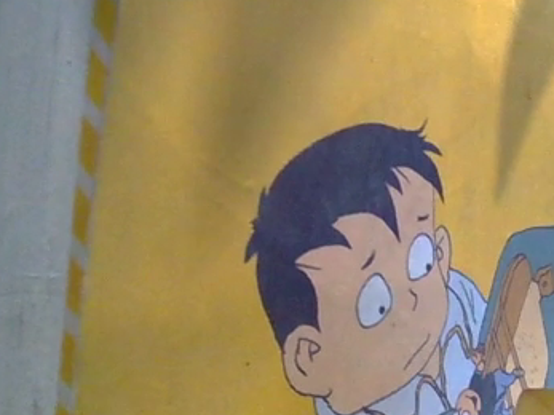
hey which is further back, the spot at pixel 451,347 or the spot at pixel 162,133 spot at pixel 451,347
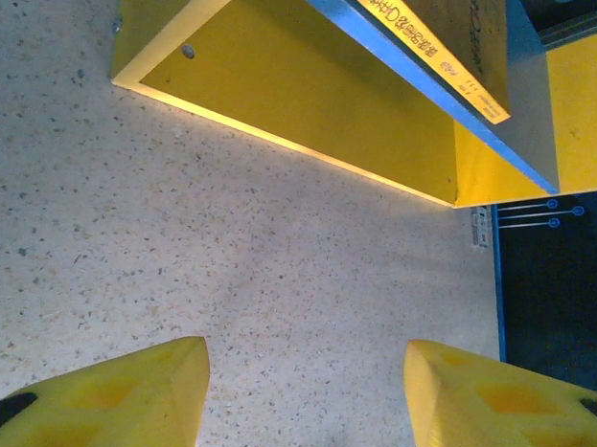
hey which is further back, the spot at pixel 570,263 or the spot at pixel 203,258 spot at pixel 570,263
